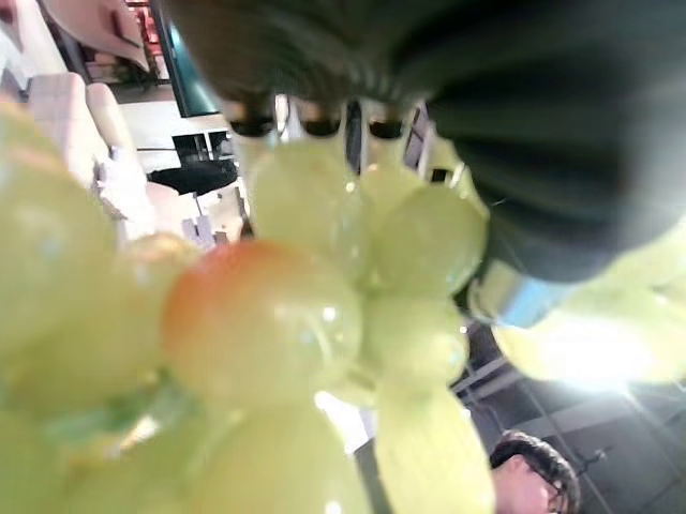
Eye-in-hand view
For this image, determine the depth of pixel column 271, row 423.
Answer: 6.3 cm.
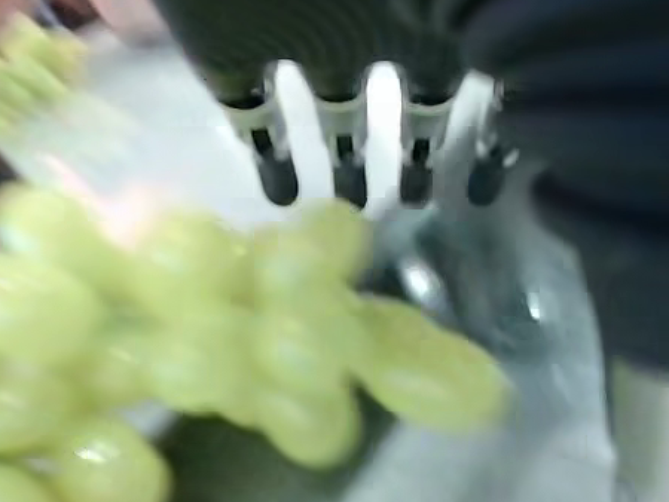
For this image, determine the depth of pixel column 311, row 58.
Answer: 8.7 cm.
